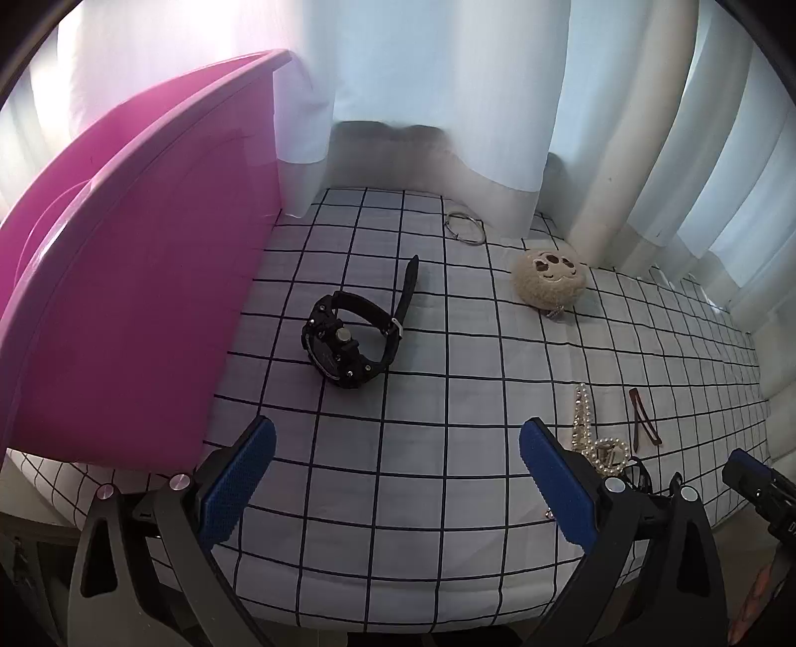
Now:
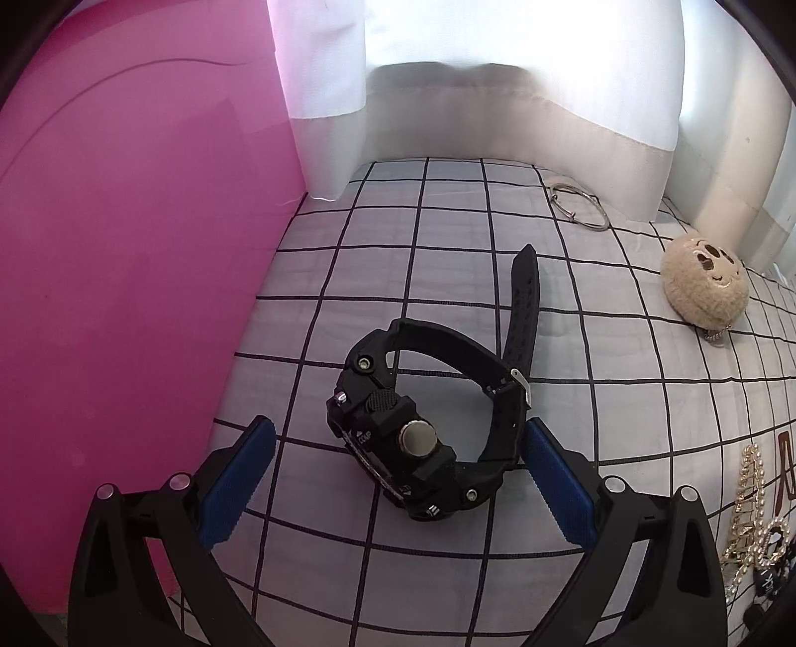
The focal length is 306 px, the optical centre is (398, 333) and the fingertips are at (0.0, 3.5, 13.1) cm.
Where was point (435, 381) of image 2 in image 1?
[357, 327]
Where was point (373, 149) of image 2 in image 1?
[328, 180]
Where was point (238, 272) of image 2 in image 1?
[245, 263]
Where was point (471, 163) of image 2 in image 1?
[396, 194]
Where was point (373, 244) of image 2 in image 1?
[325, 250]
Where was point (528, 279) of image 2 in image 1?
[412, 276]
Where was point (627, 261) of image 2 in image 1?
[490, 265]
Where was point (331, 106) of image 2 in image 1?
[307, 156]
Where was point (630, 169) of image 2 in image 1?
[503, 204]
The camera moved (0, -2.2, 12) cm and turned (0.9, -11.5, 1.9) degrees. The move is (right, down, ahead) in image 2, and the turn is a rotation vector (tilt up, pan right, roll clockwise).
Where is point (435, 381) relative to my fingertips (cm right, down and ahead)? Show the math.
Same point in image 1: (357, 327)
Lens distortion: small
Corrected for the turn = (357, 327) rotated by (-0.9, 11.5, -1.9) degrees = (419, 332)
Disparity in y = 332 − 381 = -49 px
Pixels from centre = 332 − 333 = -1 px
Depth = (focal length × move down − pixels from centre × move ahead) ÷ disparity = (306 × (-2.2) − (-1) × 12) ÷ (-49) = (-673.2 − (-12)) ÷ (-49) = -661.2 ÷ (-49) = 13.5 cm
Right of the camera = (x − centre x) × depth ÷ focal length = (435 − 398) × 13.5 ÷ 306 = 1.6 cm
Down from the camera = (y − centre y) × depth ÷ focal length = (381 − 333) × 13.5 ÷ 306 = 2.1 cm
From the fingertips = (right, down, depth) − fingertips = (1.6, 2.1, 13.5) − (0.0, 3.5, 13.1) = (1.6, -1.4, 0.4) cm
Would closing now pinch that exact spot? maybe
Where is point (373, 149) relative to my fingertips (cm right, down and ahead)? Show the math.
Same point in image 1: (328, 180)
Lens distortion: too large to triangulate
Depth ≈ 23.5 cm
Right of the camera ≈ -2.2 cm
Down from the camera ≈ -16.3 cm
From the fingertips = (right, down, depth) − fingertips = (-2.2, -16.3, 23.5) − (0.0, 3.5, 13.1) = (-2.2, -19.8, 10.4) cm
Would closing now pinch that exact spot? no
